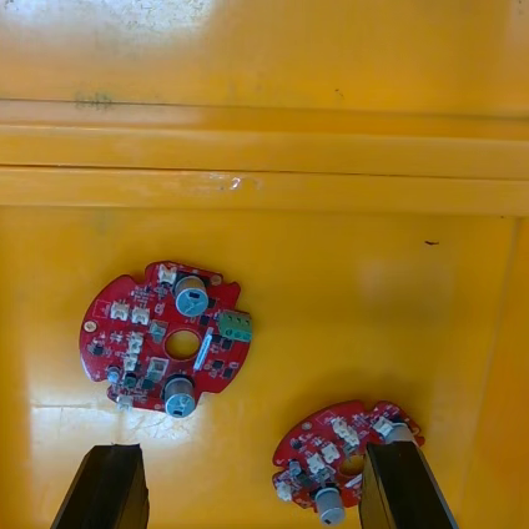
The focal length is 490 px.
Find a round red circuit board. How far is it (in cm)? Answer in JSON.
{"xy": [126, 334], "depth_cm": 25.9}
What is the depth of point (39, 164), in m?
0.182
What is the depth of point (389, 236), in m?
0.265
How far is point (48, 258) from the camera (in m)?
0.259
